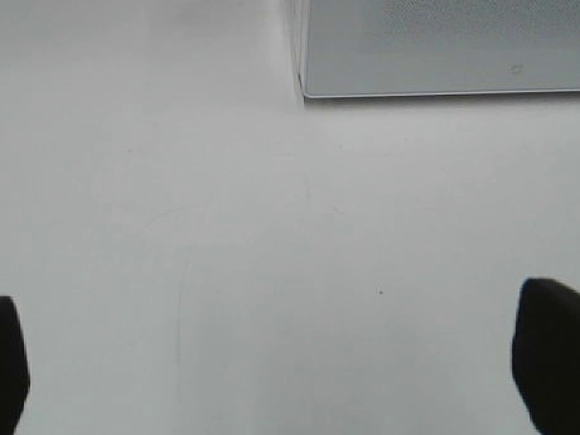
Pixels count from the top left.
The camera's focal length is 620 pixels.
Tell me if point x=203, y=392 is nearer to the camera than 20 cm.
No.
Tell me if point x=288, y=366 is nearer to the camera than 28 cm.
No.
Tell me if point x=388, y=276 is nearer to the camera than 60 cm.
Yes.
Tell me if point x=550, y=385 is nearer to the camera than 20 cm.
Yes.
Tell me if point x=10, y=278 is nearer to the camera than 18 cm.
No.
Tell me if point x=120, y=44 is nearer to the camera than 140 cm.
Yes.
